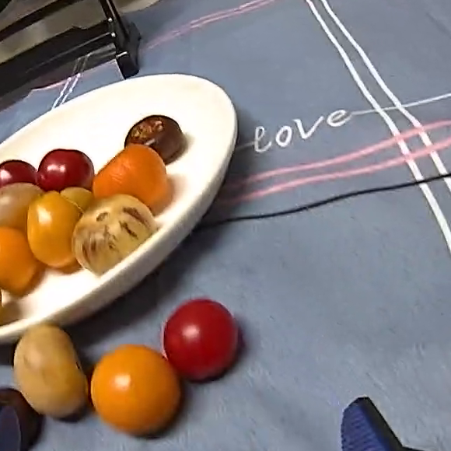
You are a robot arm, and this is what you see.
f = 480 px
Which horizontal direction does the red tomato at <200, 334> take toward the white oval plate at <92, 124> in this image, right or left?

left

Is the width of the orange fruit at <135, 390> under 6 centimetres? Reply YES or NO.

YES.

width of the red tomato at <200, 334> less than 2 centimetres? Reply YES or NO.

NO.

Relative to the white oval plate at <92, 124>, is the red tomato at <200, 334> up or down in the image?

down

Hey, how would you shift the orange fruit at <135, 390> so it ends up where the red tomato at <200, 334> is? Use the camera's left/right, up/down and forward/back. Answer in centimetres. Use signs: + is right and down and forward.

(2.4, -2.0, 1.2)

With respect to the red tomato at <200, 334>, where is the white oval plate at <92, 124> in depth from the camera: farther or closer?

farther

